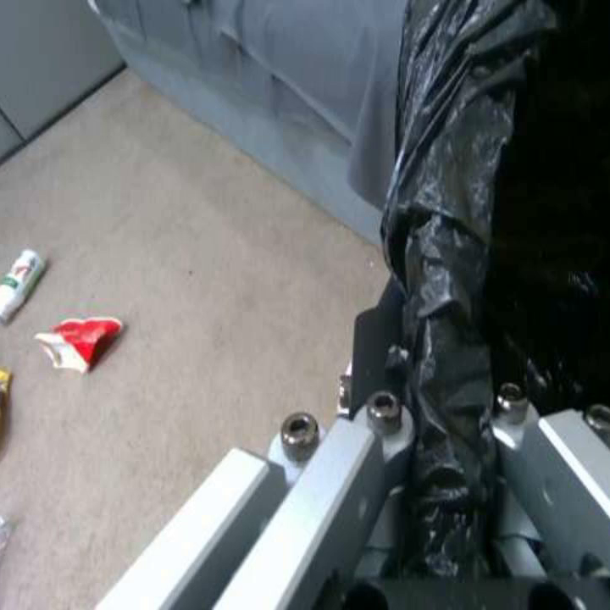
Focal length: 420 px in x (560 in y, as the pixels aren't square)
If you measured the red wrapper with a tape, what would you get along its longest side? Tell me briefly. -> About 13.9 centimetres, I think.
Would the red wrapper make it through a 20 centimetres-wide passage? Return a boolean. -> true
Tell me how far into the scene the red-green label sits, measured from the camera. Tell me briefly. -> Estimated at 90.0 centimetres.
